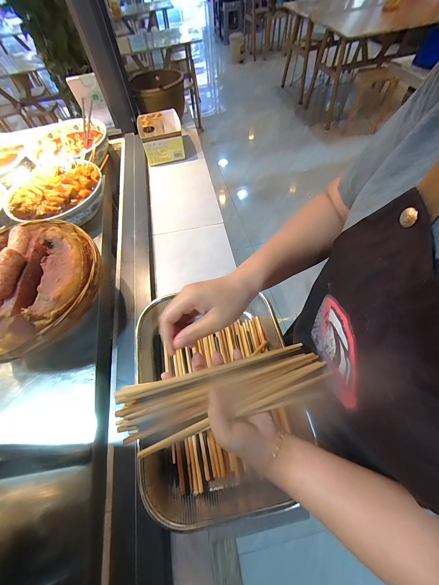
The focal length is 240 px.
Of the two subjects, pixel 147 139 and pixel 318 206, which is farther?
pixel 147 139

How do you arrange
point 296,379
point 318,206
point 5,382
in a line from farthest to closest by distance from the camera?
point 5,382, point 318,206, point 296,379

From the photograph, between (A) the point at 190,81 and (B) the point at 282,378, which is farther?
(A) the point at 190,81

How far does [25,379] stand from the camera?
486mm

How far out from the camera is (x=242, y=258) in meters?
1.705

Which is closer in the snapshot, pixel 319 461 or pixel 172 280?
pixel 319 461

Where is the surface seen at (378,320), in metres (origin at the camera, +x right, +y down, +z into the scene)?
(0.133, 0.024, 0.199)

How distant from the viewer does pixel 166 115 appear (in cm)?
85.8

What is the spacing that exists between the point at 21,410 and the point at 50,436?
86 millimetres

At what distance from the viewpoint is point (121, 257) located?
0.627 m

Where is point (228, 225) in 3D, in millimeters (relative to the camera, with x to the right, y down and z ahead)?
(68, -526, 1857)

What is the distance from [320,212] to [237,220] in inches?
63.01

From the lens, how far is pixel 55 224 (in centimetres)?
55.6

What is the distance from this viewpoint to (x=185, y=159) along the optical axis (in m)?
0.861

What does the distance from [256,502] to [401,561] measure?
0.562ft

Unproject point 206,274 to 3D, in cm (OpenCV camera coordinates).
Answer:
(-3.6, -4.6, 62.4)

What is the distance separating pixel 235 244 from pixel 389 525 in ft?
5.432

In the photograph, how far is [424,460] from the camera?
16.4 cm

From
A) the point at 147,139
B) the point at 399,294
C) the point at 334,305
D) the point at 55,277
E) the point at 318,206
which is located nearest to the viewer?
the point at 399,294

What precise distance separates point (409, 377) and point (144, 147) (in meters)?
0.934

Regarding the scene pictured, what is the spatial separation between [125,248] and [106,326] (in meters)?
0.230

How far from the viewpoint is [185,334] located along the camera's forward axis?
10.80 inches

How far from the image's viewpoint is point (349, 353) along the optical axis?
0.221m
